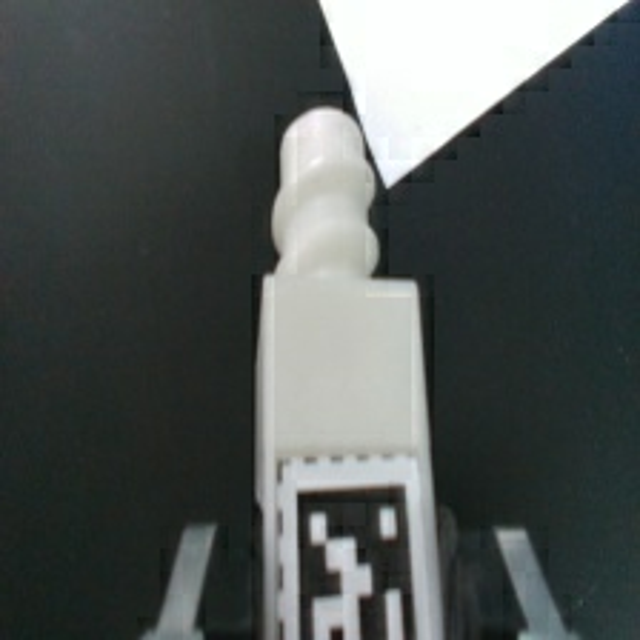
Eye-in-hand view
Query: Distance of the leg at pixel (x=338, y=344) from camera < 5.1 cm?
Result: No.
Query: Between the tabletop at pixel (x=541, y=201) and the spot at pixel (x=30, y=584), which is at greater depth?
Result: The tabletop at pixel (x=541, y=201).
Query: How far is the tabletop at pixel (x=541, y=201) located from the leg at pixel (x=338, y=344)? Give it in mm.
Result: Roughly 87 mm.
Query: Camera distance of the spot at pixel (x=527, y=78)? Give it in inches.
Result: Roughly 5.8 in.
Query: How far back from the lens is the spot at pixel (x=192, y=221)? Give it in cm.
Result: Roughly 11.2 cm.
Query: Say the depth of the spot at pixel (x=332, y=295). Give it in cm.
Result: Roughly 8.3 cm.
